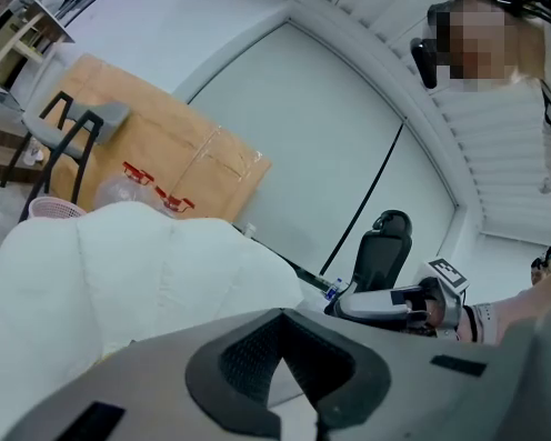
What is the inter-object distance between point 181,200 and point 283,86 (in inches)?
49.40

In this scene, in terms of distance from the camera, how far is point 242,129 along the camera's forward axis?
1167 millimetres

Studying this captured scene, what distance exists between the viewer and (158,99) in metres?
0.798

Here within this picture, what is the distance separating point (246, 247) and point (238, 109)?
1.165 m

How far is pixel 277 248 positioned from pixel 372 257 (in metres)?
0.687

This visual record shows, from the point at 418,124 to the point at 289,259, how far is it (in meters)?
2.107

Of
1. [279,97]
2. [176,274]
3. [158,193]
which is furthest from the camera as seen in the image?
[279,97]

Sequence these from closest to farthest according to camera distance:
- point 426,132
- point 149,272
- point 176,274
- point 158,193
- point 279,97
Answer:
1. point 149,272
2. point 176,274
3. point 158,193
4. point 279,97
5. point 426,132

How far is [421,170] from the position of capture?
5.224 feet

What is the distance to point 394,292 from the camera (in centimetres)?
14.5

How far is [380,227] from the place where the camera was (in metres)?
0.899

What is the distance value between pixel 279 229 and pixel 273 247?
0.473ft

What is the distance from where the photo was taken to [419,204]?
1.611m

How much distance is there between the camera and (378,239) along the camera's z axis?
0.927 metres

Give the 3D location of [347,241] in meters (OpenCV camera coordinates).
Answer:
(0.642, 0.187, 1.415)

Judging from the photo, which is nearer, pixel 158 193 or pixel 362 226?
pixel 158 193

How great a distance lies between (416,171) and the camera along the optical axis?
156.8 centimetres

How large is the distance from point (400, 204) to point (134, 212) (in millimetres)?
2056

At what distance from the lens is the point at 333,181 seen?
4.420 ft

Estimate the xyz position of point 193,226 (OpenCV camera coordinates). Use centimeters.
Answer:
(-21.8, 1.4, 42.3)

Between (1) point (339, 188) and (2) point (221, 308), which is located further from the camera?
(1) point (339, 188)

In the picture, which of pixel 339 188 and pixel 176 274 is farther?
pixel 339 188

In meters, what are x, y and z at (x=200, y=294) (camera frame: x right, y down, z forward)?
(-0.182, 0.178, 0.364)
